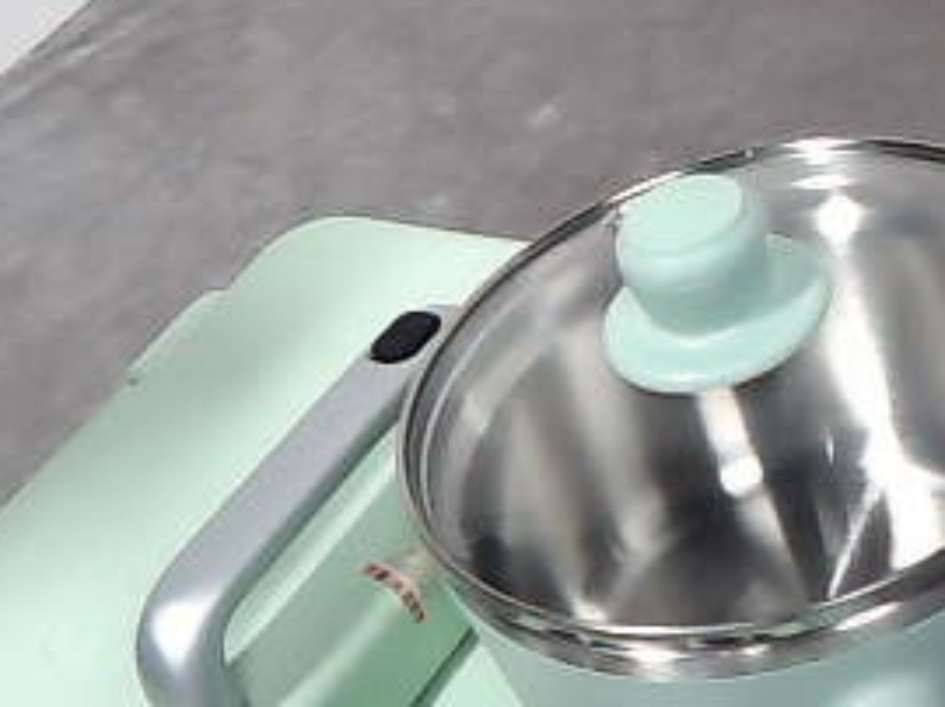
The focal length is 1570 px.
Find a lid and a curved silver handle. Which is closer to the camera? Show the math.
Lid: at (782, 397), depth ≈ 32.8 cm
Curved silver handle: at (197, 701), depth ≈ 39.0 cm
Compare the depths: 32.8 < 39.0
Closer to the camera: lid
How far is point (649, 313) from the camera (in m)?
0.327
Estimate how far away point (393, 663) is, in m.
0.423
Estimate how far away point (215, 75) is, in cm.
88.6
